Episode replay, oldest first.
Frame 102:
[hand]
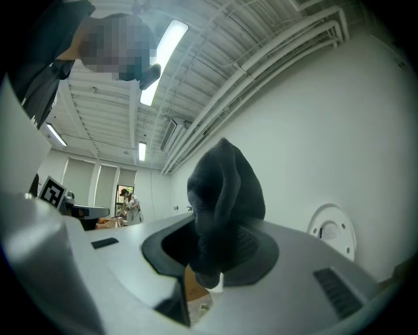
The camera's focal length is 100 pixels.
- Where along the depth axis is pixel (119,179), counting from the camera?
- 3.13 m
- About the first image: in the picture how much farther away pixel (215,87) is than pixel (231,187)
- 1.31 m
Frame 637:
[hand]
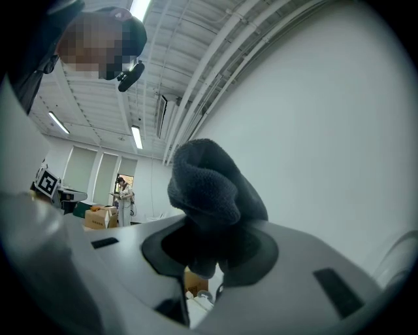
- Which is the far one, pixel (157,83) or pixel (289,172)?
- pixel (157,83)
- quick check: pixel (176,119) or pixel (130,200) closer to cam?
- pixel (176,119)
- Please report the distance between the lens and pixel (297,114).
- 0.42 m
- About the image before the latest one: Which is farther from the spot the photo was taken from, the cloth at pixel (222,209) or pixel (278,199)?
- pixel (278,199)
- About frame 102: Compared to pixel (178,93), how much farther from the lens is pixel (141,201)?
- 1.89 m
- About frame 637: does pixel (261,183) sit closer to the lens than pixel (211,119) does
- yes
